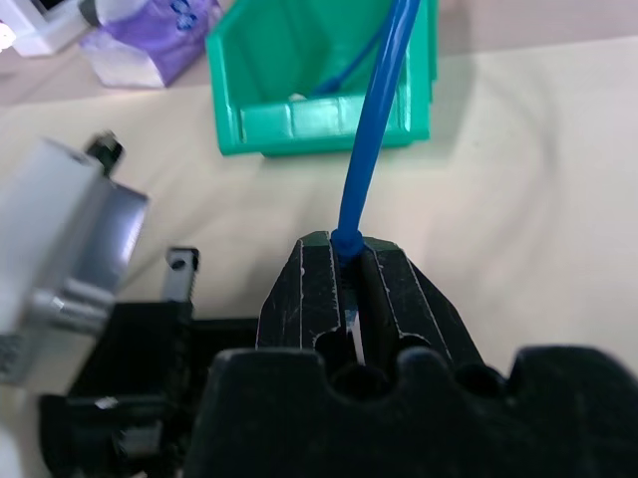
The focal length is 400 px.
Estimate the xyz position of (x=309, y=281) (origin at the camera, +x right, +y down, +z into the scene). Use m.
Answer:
(-0.001, 0.008, 0.078)

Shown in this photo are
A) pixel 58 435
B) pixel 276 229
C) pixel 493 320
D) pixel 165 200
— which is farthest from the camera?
pixel 165 200

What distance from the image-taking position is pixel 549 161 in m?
0.184

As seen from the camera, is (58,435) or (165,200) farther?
(165,200)

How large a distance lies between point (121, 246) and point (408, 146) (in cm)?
16.8

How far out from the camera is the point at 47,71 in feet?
1.613

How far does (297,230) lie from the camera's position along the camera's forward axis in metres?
0.203

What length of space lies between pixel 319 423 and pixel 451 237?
14.1cm

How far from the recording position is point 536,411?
0.051 meters

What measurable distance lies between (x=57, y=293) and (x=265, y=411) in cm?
5.3

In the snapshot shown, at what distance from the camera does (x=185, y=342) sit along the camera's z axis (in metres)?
0.127

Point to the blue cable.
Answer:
(372, 149)

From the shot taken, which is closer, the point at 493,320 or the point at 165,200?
the point at 493,320

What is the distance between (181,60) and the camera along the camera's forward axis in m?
0.366

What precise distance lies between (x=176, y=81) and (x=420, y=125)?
0.885 ft

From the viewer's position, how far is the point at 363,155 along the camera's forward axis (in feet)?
0.280

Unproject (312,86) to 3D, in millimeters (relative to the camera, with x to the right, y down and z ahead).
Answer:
(-2, -113, 292)

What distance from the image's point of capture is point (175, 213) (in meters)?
0.239
